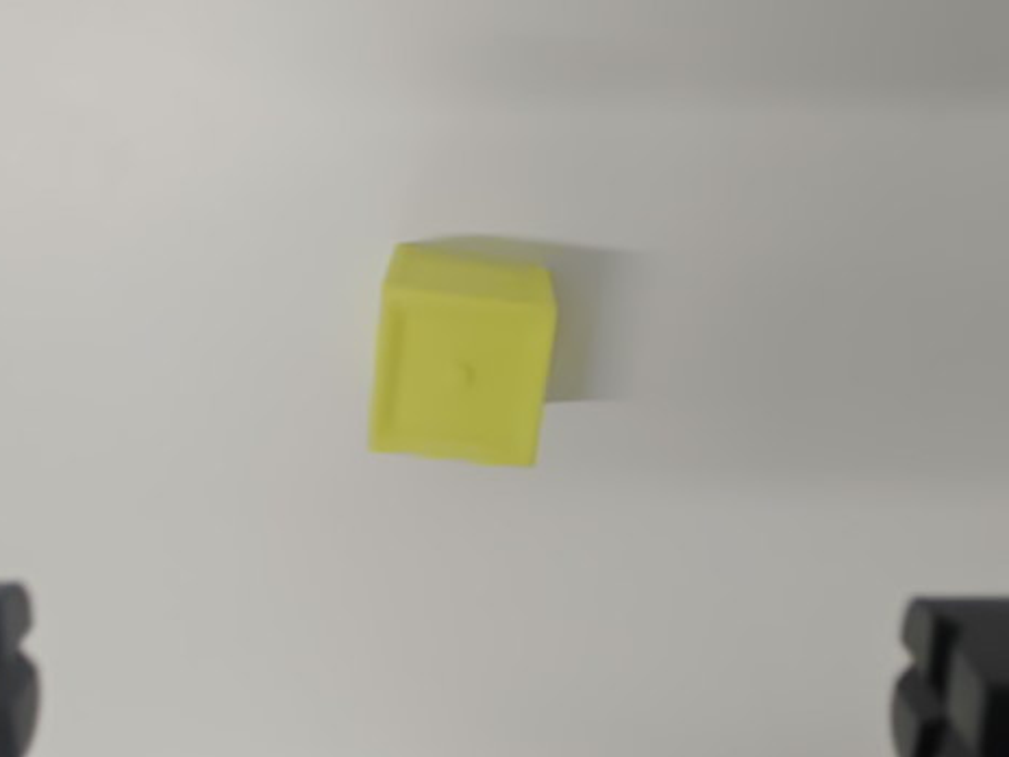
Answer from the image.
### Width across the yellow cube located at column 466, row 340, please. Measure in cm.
5.1 cm.

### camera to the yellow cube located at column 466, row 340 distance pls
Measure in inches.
13.1 in.

